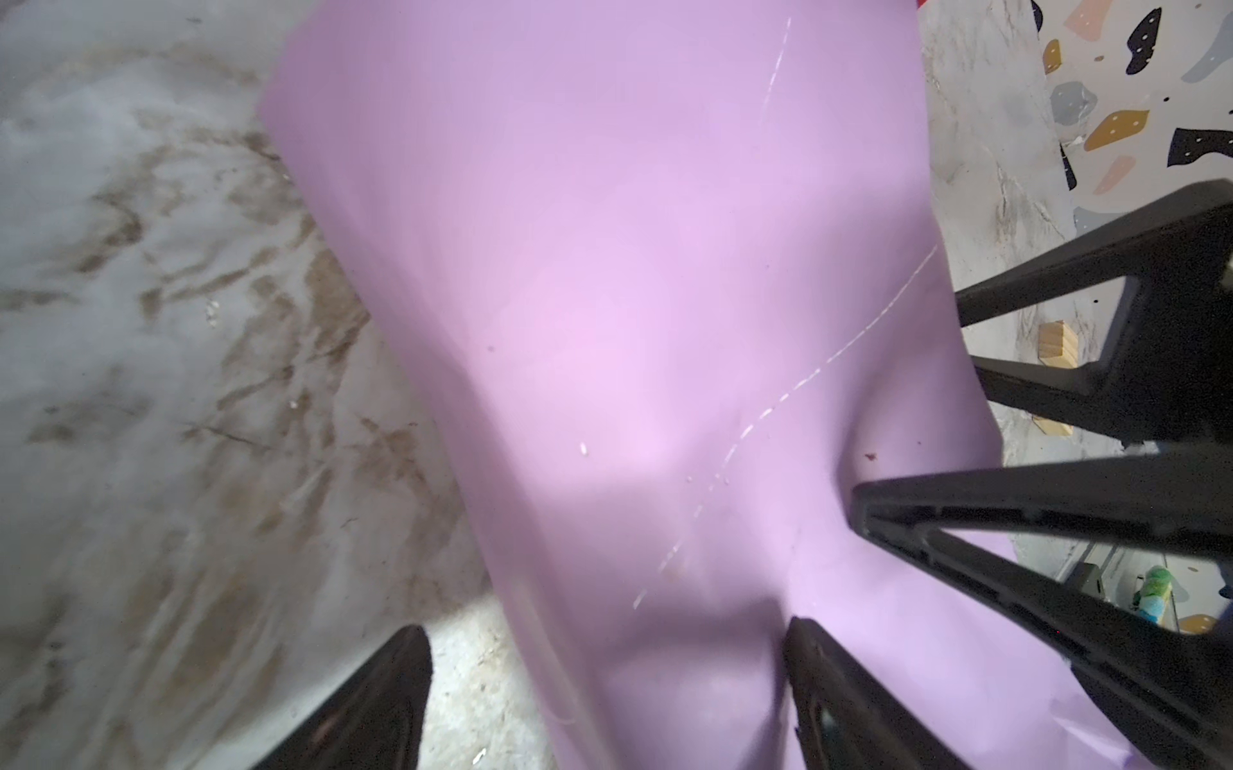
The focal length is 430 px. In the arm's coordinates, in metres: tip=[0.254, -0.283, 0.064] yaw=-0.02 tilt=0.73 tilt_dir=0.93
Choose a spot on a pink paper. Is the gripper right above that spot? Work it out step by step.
Pink paper: at (618, 196)
Spot straight below the gripper: (524, 588)
Error right in the picture ≈ -0.013 m, after correcting for the viewing angle (in raw pixels, the point is right of the landing spot)
Error up in the picture ≈ 0.080 m
Picture right, in the arm's axes = (cos(yaw), sin(yaw)) = (cos(-0.02), sin(-0.02)) = (1.000, -0.020)
Picture up, in the arm's axes = (-sin(yaw), cos(yaw)) = (0.020, 1.000)
Move = error right · picture right + error up · picture up = -0.013 · (1.000, -0.020) + 0.080 · (0.020, 1.000) = (-0.011, 0.080) m
Target = tip + move = (0.254, -0.283) + (-0.011, 0.080) = (0.243, -0.203) m
Distance to move = √((-0.011)² + 0.080²) = 0.081 m
Lined up (within 0.02 m)? 0.081 ≥ 0.02, so no
